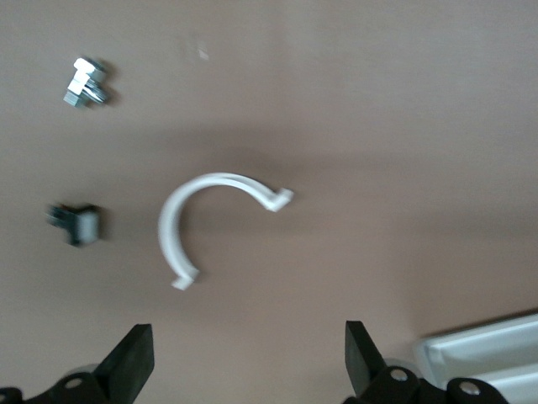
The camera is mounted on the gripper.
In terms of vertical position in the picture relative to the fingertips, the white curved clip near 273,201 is further up.
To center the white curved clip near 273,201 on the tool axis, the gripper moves 0.012 m right and 0.048 m up.
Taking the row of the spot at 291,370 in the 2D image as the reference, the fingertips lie above it.
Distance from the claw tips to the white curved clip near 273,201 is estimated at 0.227 m.
